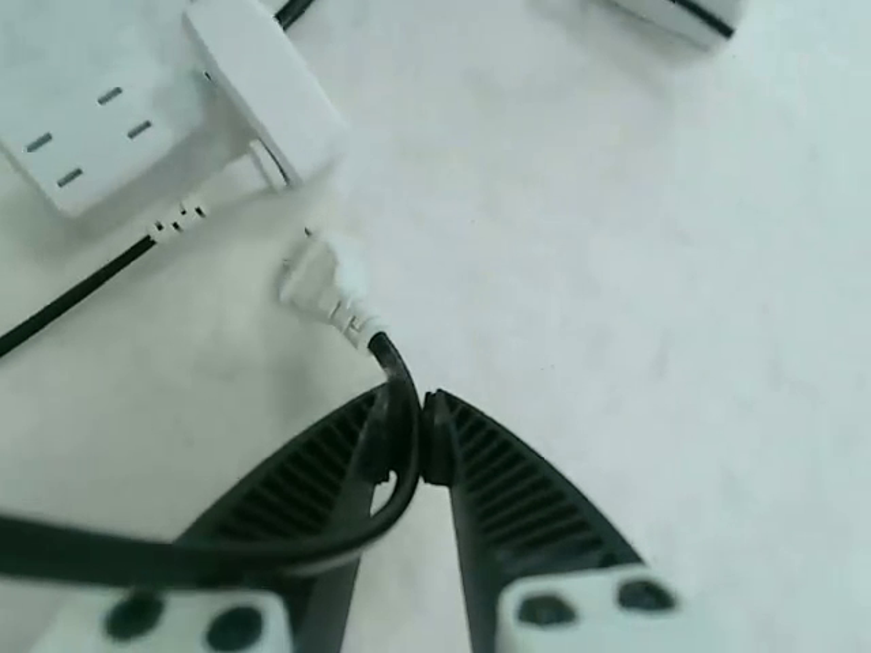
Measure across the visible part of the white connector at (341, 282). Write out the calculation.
Actual size ≈ 2.2 cm
Edges: (319, 320), (358, 256)
Size in the image = sqrt((358 - 319)^2 + (320 - 256)^2) = 75 px
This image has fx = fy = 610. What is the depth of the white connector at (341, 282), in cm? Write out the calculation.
Distance from the camera = focal length * actual size / size in the image = 610 * 2.2 / 75 = 17.9 cm
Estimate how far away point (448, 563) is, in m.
0.152
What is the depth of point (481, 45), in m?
0.210
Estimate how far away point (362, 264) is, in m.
0.179
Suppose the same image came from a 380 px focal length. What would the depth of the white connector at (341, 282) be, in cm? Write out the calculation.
Distance from the camera = focal length * actual size / size in the image = 380 * 2.2 / 75 = 11.1 cm
